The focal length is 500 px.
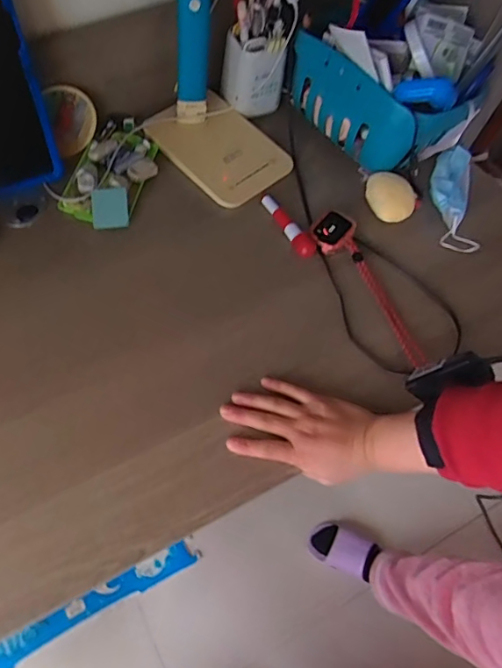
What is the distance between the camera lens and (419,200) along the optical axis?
69.5 cm

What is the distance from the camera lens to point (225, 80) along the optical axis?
28.47 inches

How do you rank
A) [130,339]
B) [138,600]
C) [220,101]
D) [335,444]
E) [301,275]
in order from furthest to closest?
[138,600] > [220,101] > [301,275] > [130,339] > [335,444]

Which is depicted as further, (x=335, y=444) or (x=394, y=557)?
(x=394, y=557)

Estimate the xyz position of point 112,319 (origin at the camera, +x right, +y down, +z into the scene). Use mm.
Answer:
(-166, -18, 575)

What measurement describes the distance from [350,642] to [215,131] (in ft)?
3.668

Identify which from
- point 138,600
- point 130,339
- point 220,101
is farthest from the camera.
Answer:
point 138,600

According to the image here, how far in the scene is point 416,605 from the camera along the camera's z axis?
3.211 feet

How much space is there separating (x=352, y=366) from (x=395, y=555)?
0.709m

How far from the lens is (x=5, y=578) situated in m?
0.441

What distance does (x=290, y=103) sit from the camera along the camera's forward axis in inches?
30.17

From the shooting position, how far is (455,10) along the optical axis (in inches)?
24.64

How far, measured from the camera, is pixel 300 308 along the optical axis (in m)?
0.610

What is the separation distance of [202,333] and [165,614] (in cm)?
83.4

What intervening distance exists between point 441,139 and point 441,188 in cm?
6.2

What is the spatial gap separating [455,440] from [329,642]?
38.23 inches

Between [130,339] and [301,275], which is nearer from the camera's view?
[130,339]

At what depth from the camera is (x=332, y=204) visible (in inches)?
27.00

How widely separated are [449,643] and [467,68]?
0.847m

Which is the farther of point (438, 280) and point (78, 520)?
point (438, 280)

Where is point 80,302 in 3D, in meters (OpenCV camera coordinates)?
(-0.205, -0.038, 0.573)

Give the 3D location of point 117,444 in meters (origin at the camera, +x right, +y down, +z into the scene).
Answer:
(-0.144, 0.116, 0.519)

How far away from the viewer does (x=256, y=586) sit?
3.937ft
